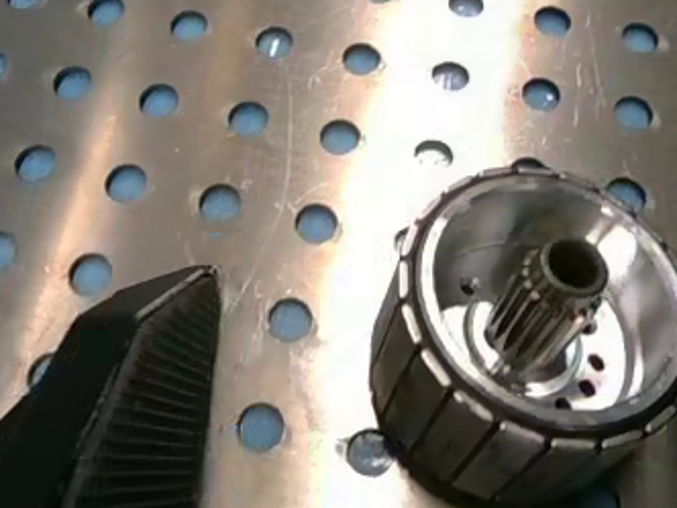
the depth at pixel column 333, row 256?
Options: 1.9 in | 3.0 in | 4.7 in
4.7 in
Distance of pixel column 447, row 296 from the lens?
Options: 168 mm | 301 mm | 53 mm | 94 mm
94 mm
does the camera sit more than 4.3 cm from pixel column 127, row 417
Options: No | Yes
Yes
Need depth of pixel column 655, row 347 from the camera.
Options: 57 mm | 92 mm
92 mm
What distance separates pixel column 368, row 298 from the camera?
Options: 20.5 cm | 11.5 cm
11.5 cm
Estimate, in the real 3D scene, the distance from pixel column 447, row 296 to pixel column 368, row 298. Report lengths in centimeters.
2.3 cm
